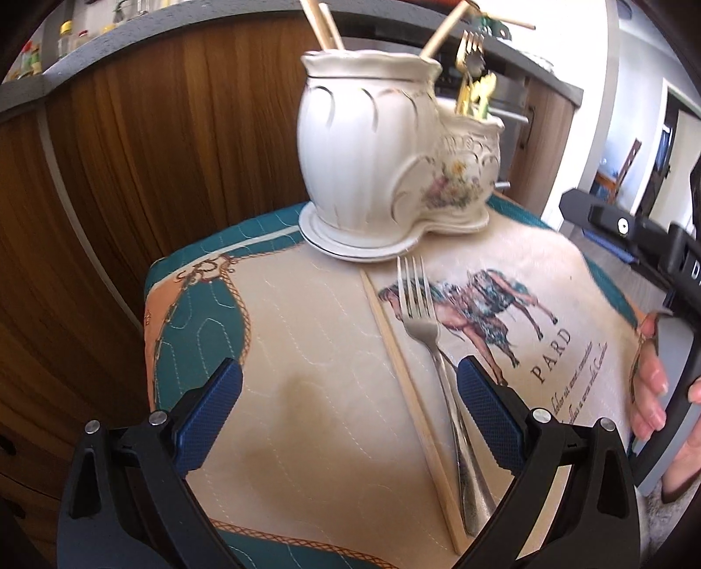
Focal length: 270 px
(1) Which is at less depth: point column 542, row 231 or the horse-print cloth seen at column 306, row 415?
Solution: The horse-print cloth seen at column 306, row 415.
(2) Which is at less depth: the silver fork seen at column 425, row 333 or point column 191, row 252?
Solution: The silver fork seen at column 425, row 333.
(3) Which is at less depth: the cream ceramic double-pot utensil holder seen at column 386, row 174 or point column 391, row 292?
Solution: The cream ceramic double-pot utensil holder seen at column 386, row 174.
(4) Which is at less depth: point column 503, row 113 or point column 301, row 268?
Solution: Point column 301, row 268.
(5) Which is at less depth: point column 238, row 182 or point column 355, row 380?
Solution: Point column 355, row 380.
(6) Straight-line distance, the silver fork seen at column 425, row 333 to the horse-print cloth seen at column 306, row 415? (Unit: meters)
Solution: 0.088 m.
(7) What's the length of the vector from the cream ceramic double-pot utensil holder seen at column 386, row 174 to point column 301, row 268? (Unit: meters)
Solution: 0.096 m.
